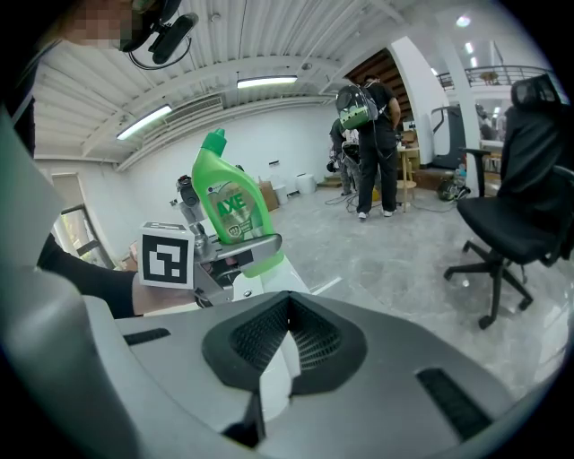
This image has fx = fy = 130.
Q1. What depth would a depth sensor at the camera report for the cleaner bottle at <231, 215> in m? Leave out the unit.
A1. 0.18

Q2. Tell which is farther away: the surface at <300, 127> or the surface at <375, 236>.
A2. surface at <300, 127>

Q3. Of the surface at <300, 229> and the surface at <239, 127>, is the latter farther from the camera?
A3. yes

Q4. Tell me whether the surface at <296, 135> is closer to the camera than the surface at <292, 231>.
A4. no

Q5. I need to know if the surface at <281, 158> is closer than 6 meters to the camera.
A5. yes

Q6. How much is the distance from the surface at <281, 158> to the cleaner bottle at <231, 215> in m? Leave out the unit.
A6. 3.72

Q7. What distance separates the surface at <296, 135> from the surface at <239, 127> in m? Leave out the unit.
A7. 1.52

